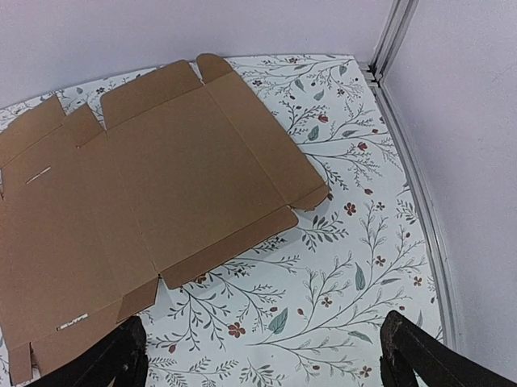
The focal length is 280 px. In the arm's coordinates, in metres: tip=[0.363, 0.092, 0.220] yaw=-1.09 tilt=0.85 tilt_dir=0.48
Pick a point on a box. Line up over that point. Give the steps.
Box: at (192, 175)
Spot straight below the gripper: (262, 315)
Gap right in the picture: about -0.091 m
Gap up in the picture: about 0.180 m
Picture right, in the arm's axes = (cos(yaw), sin(yaw)) = (cos(-1.09), sin(-1.09)) = (0.462, -0.887)
Picture up, in the arm's axes = (-sin(yaw), cos(yaw)) = (0.887, 0.462)
Move = gap right * picture right + gap up * picture up = -0.091 * (0.462, -0.887) + 0.180 * (0.887, 0.462) = (0.118, 0.164) m
New position = tip + move = (0.363, 0.092) + (0.118, 0.164) = (0.481, 0.256) m
Length of the move = sqrt(0.118^2 + 0.164^2) = 0.202 m
Lined up before moving (within 0.02 m)? 0.202 >= 0.02, so no
